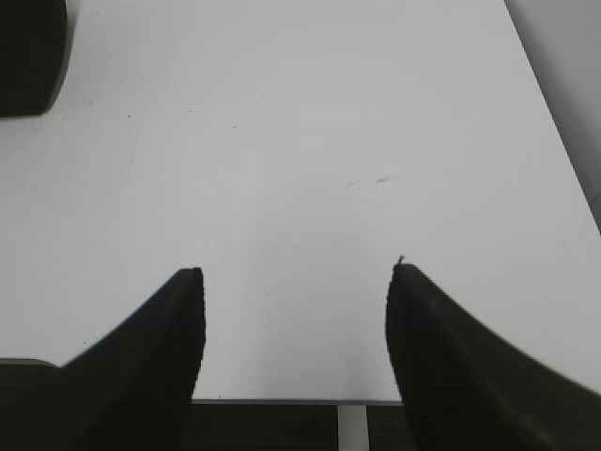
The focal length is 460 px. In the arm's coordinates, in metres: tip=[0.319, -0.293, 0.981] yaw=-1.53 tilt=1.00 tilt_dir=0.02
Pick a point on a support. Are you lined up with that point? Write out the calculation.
Support: at (352, 427)
Going straight down, the gripper lands at: (280, 425)
Offset right in the image ≈ 0.048 m
Offset up in the image ≈ 0.001 m
Image right, in the arm's axes = (cos(yaw), sin(yaw)) = (cos(-1.53), sin(-1.53)) = (0.041, -0.999)
Image up, in the arm's axes = (-sin(yaw), cos(yaw)) = (0.999, 0.041)
Move = offset right · image right + offset up · image up = 0.048 · (0.041, -0.999) + 0.001 · (0.999, 0.041) = (0.003, -0.048) m
Goal = tip + move = (0.319, -0.293) + (0.003, -0.048) = (0.322, -0.341) m
Length of the move = √(0.003² + (-0.048)²) = 0.048 m
Lined up (within 0.02 m)? 0.048 ≥ 0.02, so no
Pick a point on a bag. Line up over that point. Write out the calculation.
Bag: at (28, 55)
Going straight down, the gripper lands at: (280, 425)
Offset right in the image ≈ -0.216 m
Offset up in the image ≈ 0.280 m
Image right, in the arm's axes = (cos(yaw), sin(yaw)) = (cos(-1.53), sin(-1.53)) = (0.041, -0.999)
Image up, in the arm's axes = (-sin(yaw), cos(yaw)) = (0.999, 0.041)
Move = offset right · image right + offset up · image up = -0.216 · (0.041, -0.999) + 0.280 · (0.999, 0.041) = (0.271, 0.227) m
Goal = tip + move = (0.319, -0.293) + (0.271, 0.227) = (0.590, -0.066) m
Length of the move = √(0.271² + 0.227²) = 0.354 m
Lined up to begin with (within 0.02 m)? 0.354 ≥ 0.02, so no
